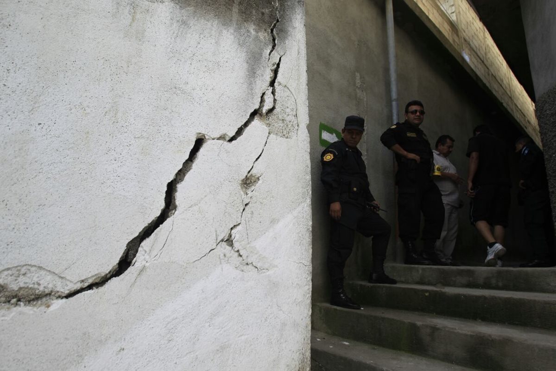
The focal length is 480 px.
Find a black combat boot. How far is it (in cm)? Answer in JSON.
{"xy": [341, 296], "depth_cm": 433.1}
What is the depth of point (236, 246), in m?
2.864
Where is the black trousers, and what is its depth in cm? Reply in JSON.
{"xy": [348, 237], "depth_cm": 436.0}
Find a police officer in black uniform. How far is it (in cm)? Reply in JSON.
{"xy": [350, 211], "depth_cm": 441.8}
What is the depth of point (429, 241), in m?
5.294
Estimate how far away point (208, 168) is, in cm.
282.7
